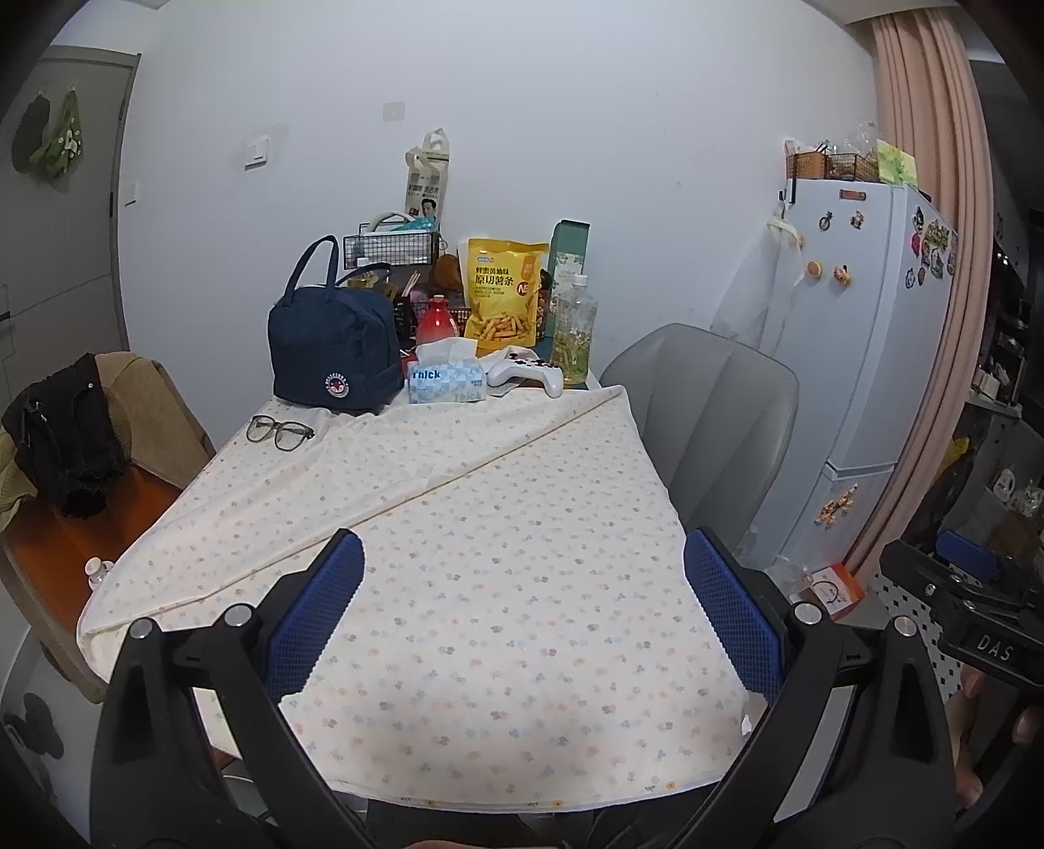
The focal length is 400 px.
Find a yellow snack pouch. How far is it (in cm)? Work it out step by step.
Pixel: (506, 290)
Edges: (466, 295), (538, 302)
Apparent size = √((538 − 466)² + (302 − 295)²) = 72 px
Actual size ≈ 18.6 cm
Depth = focal length × actual size ÷ apparent size = 400 × 18.6 ÷ 72 = 103.3 cm
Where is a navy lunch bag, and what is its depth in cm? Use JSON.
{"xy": [337, 349], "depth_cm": 57.7}
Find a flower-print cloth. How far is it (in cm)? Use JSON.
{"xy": [496, 575], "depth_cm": 38.7}
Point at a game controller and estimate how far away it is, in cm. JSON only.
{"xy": [526, 373], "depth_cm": 80.2}
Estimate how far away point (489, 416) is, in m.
0.656
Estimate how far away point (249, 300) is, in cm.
110.1
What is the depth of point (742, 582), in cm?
7.9
